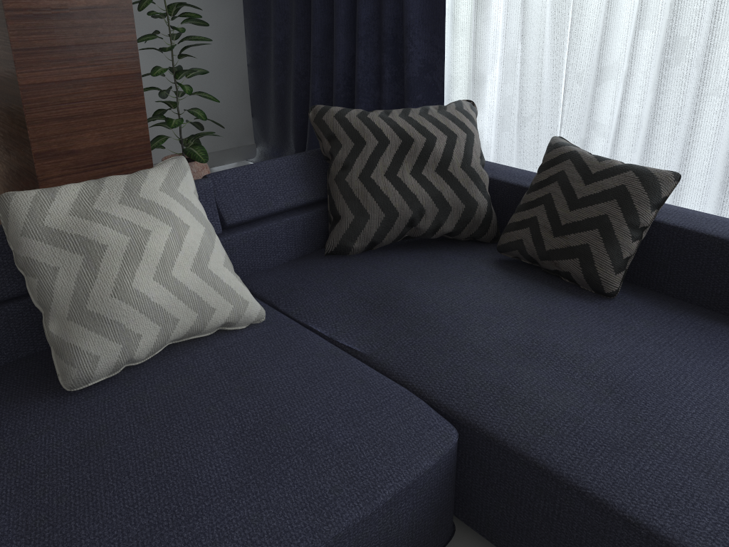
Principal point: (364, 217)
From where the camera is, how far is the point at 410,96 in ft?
10.0

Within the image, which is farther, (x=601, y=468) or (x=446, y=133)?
(x=446, y=133)

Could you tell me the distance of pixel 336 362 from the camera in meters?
1.45

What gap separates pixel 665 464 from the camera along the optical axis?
1124mm

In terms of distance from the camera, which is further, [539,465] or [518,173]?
[518,173]

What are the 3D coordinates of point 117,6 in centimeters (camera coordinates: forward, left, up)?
(239, 94, 80)

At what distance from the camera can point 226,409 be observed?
1264 mm

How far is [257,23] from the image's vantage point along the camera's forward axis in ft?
12.6

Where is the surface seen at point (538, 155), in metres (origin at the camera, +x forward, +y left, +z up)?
(2.73, -0.76, 0.27)

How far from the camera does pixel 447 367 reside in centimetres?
140

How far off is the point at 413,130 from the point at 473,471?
1074 millimetres

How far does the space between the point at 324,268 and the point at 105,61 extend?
126 cm

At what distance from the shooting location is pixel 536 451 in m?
1.18

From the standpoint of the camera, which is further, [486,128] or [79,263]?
[486,128]

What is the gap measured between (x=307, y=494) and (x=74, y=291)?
2.16 ft

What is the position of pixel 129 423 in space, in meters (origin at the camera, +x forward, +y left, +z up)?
(1.23, 0.46, -0.40)

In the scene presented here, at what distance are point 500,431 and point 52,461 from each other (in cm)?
84

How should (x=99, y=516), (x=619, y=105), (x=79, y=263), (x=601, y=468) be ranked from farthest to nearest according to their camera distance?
1. (x=619, y=105)
2. (x=79, y=263)
3. (x=601, y=468)
4. (x=99, y=516)

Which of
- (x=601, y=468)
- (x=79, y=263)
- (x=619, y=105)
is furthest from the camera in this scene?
(x=619, y=105)

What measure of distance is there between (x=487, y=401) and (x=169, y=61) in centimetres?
305

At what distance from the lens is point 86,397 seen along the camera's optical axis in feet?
4.30

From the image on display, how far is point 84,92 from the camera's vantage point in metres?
2.39

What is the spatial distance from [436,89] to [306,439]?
6.92ft
